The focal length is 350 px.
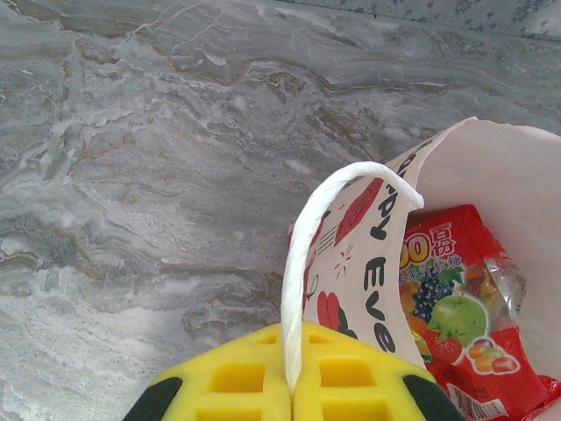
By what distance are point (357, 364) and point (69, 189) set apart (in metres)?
0.384

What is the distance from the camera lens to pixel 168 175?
15.33 inches

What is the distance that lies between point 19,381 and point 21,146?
0.233 metres

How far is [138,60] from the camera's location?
0.423 meters

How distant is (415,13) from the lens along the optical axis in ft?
1.843

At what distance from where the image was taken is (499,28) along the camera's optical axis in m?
0.602

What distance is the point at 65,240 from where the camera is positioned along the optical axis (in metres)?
0.346

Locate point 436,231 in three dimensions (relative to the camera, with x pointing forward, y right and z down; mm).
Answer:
(280, 124, 16)

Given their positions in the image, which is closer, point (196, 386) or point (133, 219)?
point (196, 386)

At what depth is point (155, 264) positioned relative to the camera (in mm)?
359

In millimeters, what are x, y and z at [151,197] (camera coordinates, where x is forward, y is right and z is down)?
(378, -147, -15)

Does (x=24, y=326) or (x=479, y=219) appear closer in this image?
(x=479, y=219)

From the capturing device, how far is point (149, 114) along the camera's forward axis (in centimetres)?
40.6

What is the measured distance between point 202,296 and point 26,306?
0.533 feet

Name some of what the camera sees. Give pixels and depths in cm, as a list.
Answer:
- red packet [456, 307]: 24.4 cm
- handle [307, 238]: 6.8 cm

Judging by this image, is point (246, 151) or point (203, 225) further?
point (246, 151)

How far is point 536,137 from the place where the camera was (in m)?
0.185

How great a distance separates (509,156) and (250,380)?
209 millimetres
